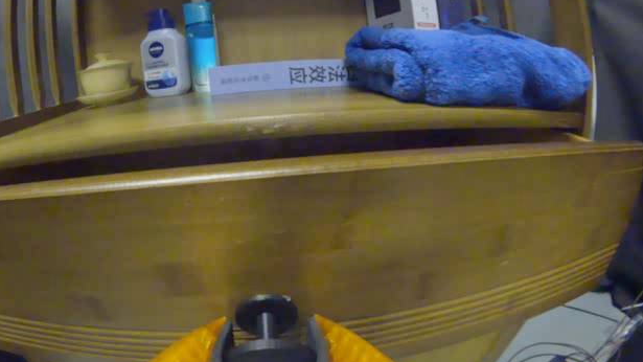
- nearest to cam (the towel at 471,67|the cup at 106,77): towel
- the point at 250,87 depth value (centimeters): 35.2
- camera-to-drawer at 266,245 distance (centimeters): 13.0
